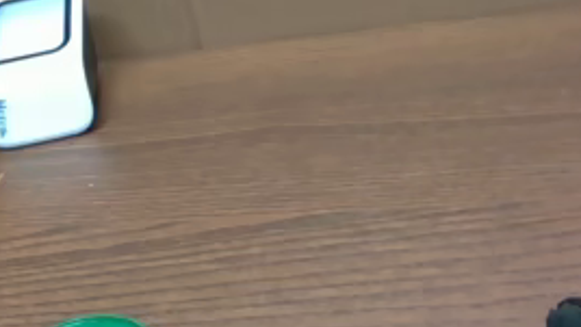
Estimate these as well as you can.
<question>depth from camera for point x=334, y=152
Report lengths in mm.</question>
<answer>467</answer>
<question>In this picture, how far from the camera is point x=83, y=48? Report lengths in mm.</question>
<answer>531</answer>
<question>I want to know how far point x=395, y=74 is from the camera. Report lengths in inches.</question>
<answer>21</answer>
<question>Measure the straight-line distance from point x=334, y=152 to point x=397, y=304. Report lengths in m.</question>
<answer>0.14</answer>
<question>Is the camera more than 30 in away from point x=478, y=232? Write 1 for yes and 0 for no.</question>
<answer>0</answer>
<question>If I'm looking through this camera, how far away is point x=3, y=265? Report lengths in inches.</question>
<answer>16</answer>
